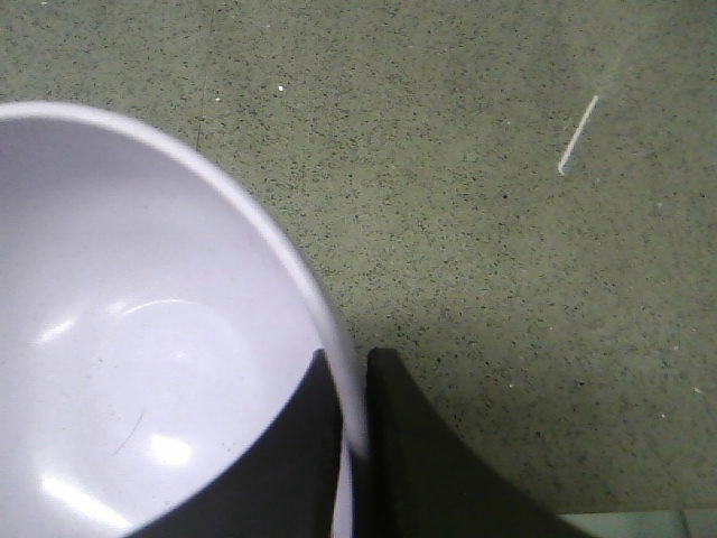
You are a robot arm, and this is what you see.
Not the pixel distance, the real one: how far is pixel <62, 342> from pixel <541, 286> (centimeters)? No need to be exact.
31 centimeters
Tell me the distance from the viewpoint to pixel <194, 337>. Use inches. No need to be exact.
6 inches
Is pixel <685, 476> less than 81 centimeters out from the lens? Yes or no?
yes
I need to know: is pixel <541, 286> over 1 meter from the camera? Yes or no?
no
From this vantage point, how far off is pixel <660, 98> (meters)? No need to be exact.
0.46 meters
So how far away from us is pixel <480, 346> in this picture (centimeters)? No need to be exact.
37 centimeters
